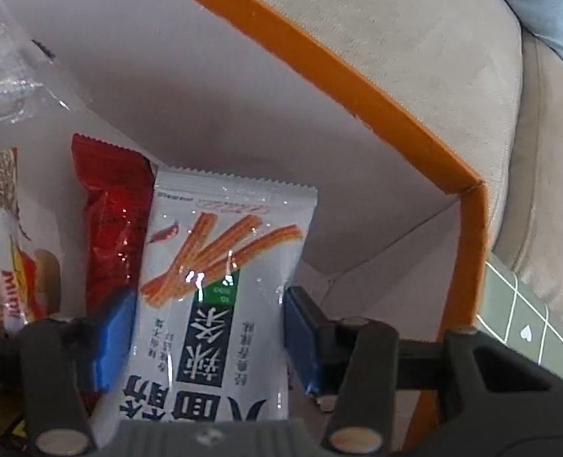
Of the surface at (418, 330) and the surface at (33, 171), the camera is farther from the surface at (33, 171).
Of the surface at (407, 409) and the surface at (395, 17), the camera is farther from the surface at (395, 17).
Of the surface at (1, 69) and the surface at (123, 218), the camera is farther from the surface at (123, 218).
